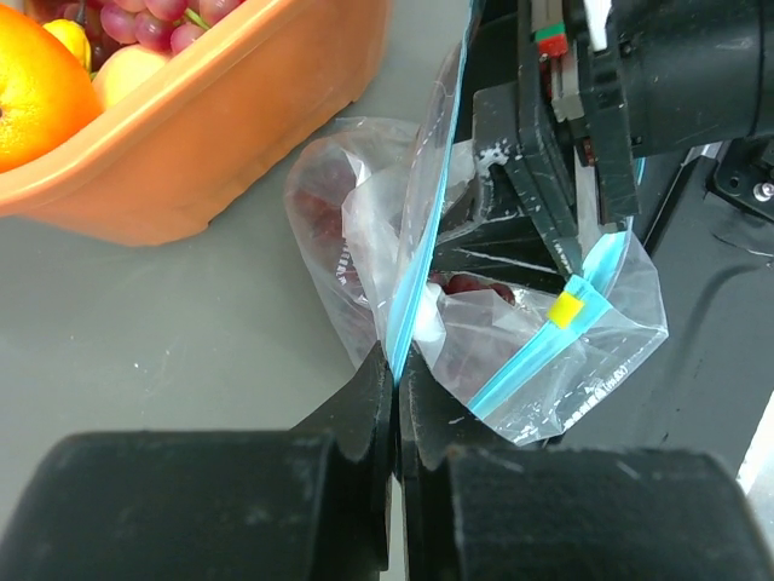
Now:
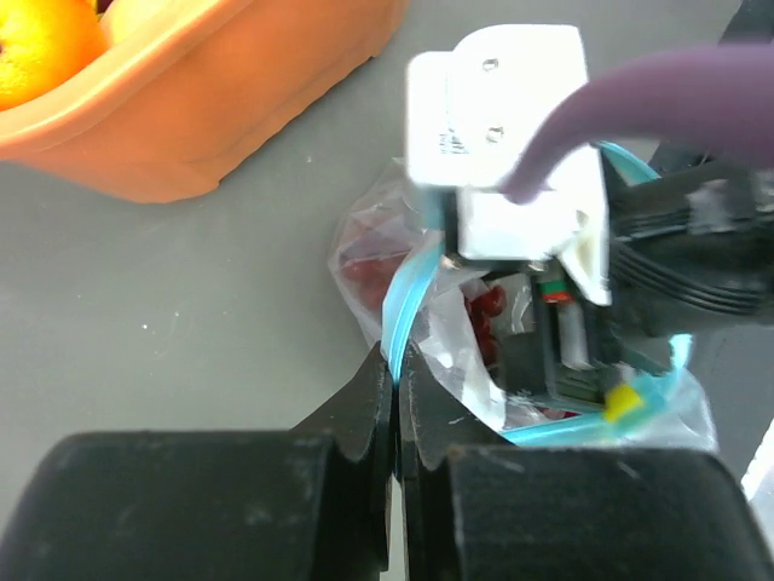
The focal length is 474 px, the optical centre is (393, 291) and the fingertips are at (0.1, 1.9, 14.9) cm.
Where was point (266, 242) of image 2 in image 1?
[255, 279]
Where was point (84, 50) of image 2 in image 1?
[78, 111]
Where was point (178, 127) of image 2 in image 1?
[168, 177]
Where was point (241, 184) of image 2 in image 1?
[229, 224]
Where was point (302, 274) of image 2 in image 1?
[290, 308]
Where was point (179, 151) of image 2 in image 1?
[170, 198]
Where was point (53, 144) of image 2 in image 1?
[53, 198]
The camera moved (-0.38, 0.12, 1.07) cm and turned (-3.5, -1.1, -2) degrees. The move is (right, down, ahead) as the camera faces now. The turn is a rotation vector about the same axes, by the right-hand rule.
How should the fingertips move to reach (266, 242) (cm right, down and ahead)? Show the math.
Match in image 1: (255, 279)
Lens distortion: small
Without the rotation = (255, 279) rotated by (3.5, 1.1, 2) degrees = (265, 245)
Disparity in y = 245 - 242 = 3 px, too small to triangulate
Depth by eye ≈ 30.0 cm
Right of the camera = (x - centre x) · depth / focal length = (266 - 393) · 30.0 / 474 = -8.0 cm
Down from the camera = (y - centre y) · depth / focal length = (242 - 291) · 30.0 / 474 = -3.1 cm
Offset = (right, down, depth) - fingertips = (-8.0, -3.1, 30.0) - (0.1, 1.9, 14.9) = (-8.1, -5.0, 15.1) cm
Between the fingers? no
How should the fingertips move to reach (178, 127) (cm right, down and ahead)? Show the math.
Match in image 1: (168, 177)
Lens distortion: small
Without the rotation = (168, 177) rotated by (3.5, 1.1, 2) degrees = (180, 139)
Disparity in y = 139 - 127 = 12 px
Pixels from centre = 139 - 291 = -152 px
Depth = (focal length · move down - pixels from centre · move ahead) / disparity = (474 · 0.12 - (-152) · 1.07) / 12 = (56.88 - (-162.64)) / 12 = 219.52 / 12 = 18.3 cm
Right of the camera = (x - centre x) · depth / focal length = (178 - 393) · 18.3 / 474 = -8.3 cm
Down from the camera = (y - centre y) · depth / focal length = (127 - 291) · 18.3 / 474 = -6.3 cm
Offset = (right, down, depth) - fingertips = (-8.3, -6.3, 18.3) - (0.1, 1.9, 14.9) = (-8.4, -8.2, 3.4) cm
Between the fingers? no
